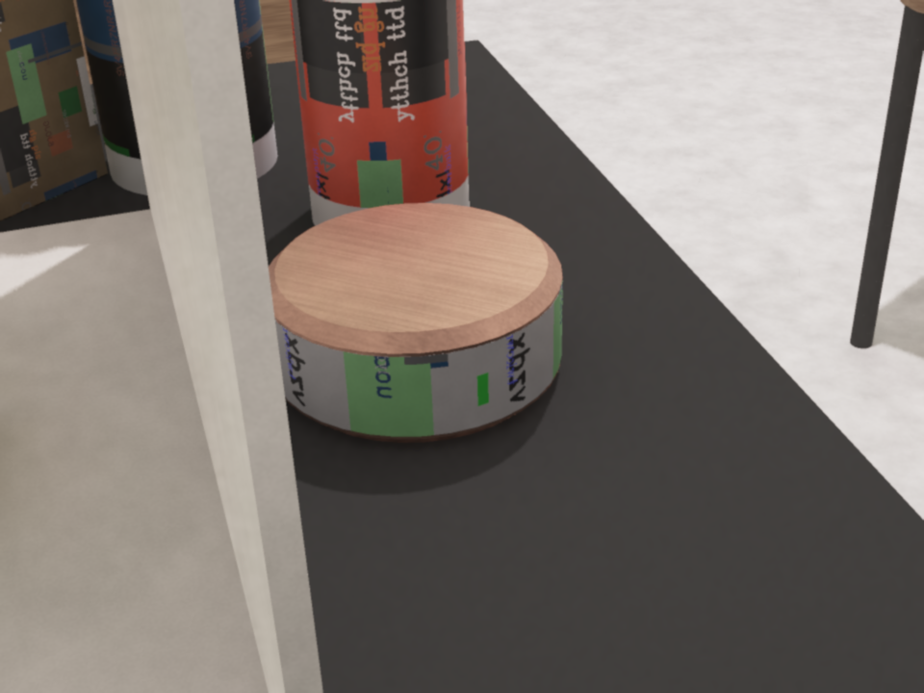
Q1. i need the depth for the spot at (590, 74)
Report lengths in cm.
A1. 243.7 cm

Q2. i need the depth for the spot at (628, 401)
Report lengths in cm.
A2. 34.2 cm

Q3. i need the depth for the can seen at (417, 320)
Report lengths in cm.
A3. 31.4 cm

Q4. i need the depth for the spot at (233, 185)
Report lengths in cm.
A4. 14.4 cm

